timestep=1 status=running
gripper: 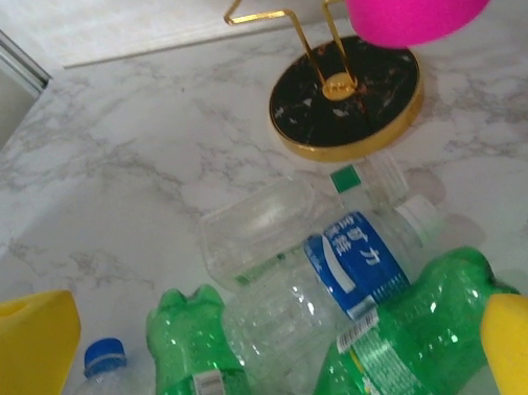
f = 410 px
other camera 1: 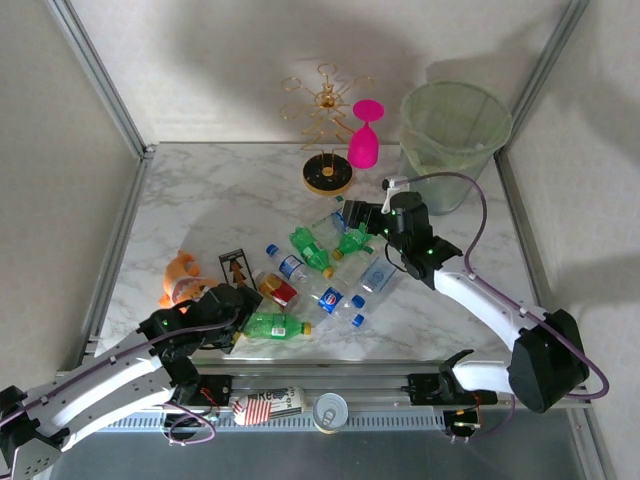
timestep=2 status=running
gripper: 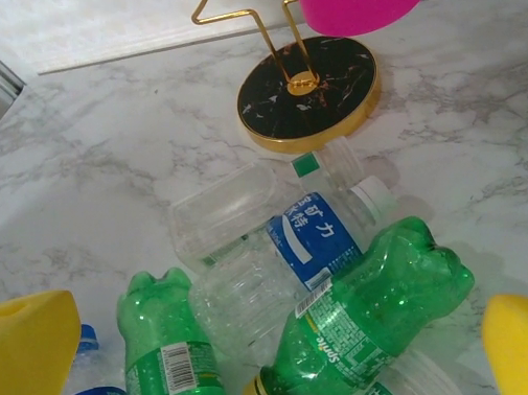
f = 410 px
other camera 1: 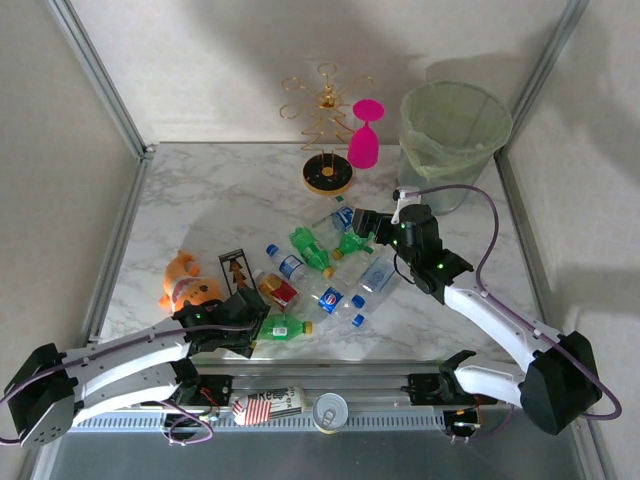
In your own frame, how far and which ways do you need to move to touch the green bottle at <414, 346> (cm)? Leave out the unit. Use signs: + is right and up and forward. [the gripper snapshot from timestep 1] [+7.0, -10.9, +8.5]
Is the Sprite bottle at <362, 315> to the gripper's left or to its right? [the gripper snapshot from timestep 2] right
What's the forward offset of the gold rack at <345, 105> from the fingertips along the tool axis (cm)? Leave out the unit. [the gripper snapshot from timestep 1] 30.6
